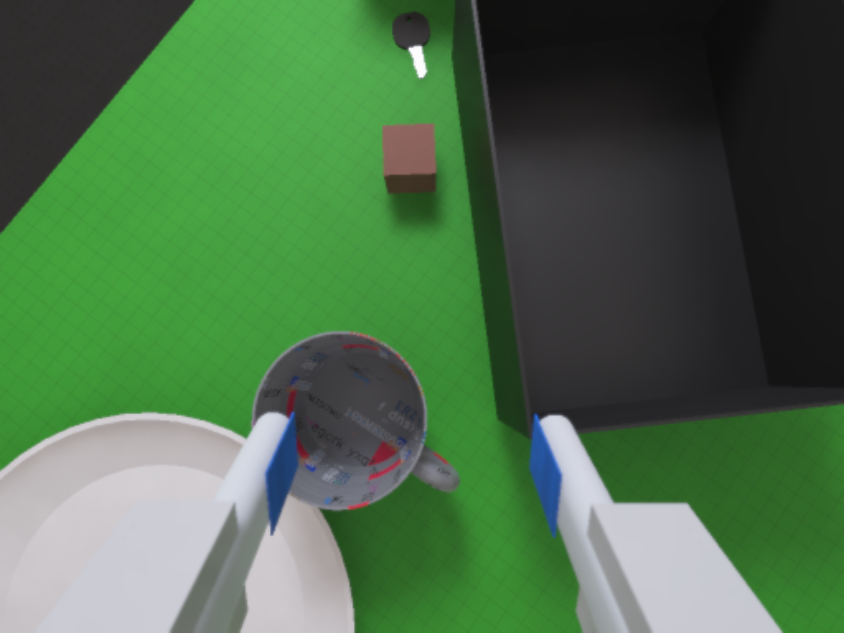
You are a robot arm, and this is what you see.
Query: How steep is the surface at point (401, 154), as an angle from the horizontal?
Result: 0°
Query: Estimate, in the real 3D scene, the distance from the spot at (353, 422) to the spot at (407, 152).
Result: 170 millimeters
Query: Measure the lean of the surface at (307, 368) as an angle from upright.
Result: 6°
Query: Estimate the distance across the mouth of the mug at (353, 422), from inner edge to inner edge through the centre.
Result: 82 millimeters
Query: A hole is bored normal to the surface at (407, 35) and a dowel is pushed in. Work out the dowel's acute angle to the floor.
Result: 90°
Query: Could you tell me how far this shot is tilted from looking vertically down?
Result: 7°
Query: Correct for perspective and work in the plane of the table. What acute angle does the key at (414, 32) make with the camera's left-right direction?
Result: 79°
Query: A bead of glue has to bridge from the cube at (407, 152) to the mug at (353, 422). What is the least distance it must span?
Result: 102 millimeters
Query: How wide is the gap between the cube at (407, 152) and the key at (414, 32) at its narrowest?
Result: 48 millimeters
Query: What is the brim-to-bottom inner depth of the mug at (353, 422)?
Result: 80 millimeters
